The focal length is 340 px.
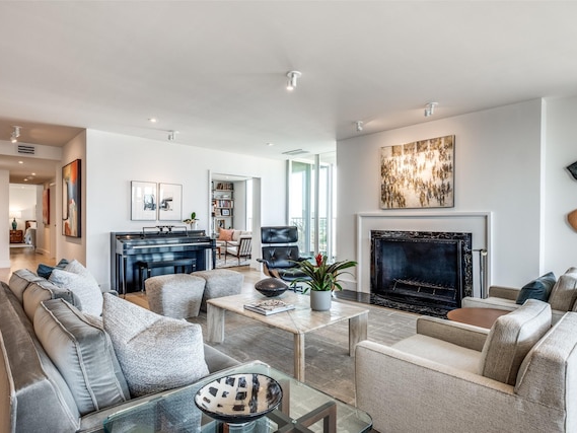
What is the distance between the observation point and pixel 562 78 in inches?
127

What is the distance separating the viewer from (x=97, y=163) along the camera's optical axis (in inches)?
220

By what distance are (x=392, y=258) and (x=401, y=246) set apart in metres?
0.22

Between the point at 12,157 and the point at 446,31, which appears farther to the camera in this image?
the point at 12,157

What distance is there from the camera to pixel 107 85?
3.62 metres

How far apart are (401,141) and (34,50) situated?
14.1 feet

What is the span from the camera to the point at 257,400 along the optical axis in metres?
1.17

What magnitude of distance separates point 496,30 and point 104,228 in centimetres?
574

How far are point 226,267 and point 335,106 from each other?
546 centimetres

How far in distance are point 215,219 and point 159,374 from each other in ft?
34.2

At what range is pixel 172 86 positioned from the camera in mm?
3616

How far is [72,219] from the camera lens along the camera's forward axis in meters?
6.13

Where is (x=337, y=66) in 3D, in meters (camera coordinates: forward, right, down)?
(3.05, 0.44, -1.34)

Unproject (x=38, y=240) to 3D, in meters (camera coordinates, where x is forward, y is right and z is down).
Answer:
(12.67, -8.92, 0.87)

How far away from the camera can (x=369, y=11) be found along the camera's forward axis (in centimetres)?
223

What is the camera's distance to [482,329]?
2.20m

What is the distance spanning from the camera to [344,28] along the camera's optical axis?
244 cm

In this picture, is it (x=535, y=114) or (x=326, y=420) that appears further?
(x=535, y=114)

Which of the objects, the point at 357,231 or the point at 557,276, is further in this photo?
the point at 357,231

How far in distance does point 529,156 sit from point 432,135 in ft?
3.99

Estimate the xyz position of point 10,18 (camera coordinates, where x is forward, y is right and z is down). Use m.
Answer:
(2.43, -1.89, -1.35)

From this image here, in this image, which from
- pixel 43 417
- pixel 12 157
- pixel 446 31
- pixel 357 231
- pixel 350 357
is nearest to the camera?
pixel 43 417

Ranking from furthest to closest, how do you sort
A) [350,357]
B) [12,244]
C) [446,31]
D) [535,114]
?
[12,244]
[535,114]
[350,357]
[446,31]
